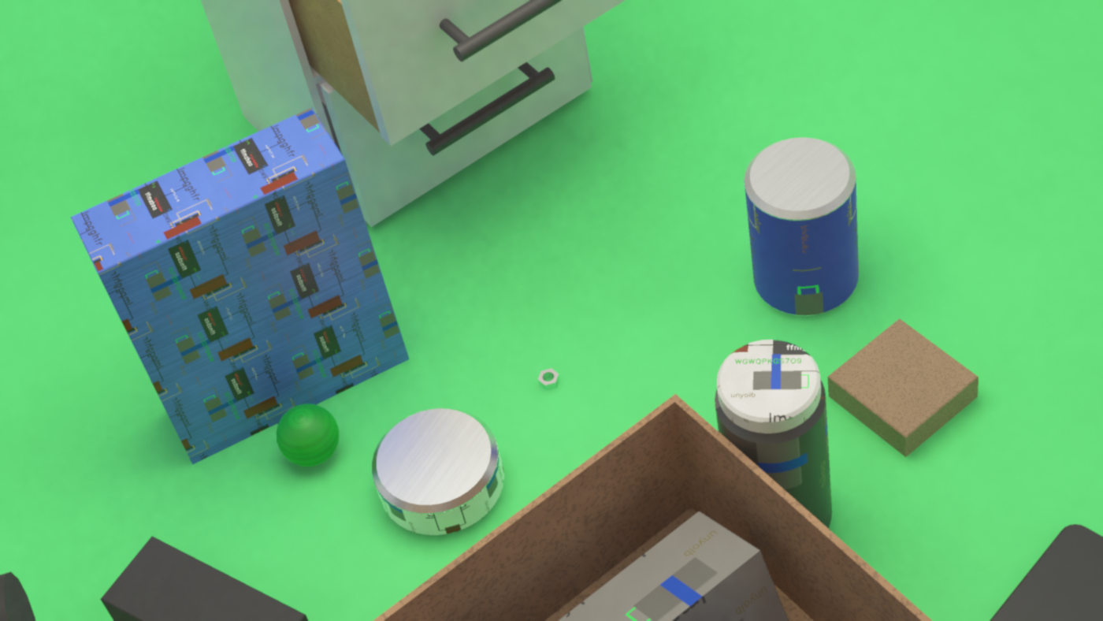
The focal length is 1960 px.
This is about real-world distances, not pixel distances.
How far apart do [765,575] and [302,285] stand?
363mm

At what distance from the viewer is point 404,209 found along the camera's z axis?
4.890 ft

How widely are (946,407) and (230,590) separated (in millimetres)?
476

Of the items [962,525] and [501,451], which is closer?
[962,525]

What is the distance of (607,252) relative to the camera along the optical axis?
1435 millimetres

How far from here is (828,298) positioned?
135.6 centimetres

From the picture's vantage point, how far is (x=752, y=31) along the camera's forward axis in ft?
5.113

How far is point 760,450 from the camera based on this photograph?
115.8 centimetres

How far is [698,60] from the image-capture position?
1.546 metres

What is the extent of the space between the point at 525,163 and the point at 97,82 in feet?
1.269

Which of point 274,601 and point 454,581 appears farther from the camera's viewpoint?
point 274,601

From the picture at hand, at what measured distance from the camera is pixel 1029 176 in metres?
1.424

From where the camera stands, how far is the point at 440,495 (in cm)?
127.8

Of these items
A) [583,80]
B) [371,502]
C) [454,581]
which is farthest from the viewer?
[583,80]

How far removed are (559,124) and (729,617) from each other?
0.498 meters

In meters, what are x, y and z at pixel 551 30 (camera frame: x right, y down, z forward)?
(0.000, -0.191, 1.337)

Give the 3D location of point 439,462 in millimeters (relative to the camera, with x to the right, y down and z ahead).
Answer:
(-74, 100, 1294)

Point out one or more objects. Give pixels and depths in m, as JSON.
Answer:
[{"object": "jar", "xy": [778, 418], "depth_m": 1.139}, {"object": "nut", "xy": [547, 375], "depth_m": 1.368}]
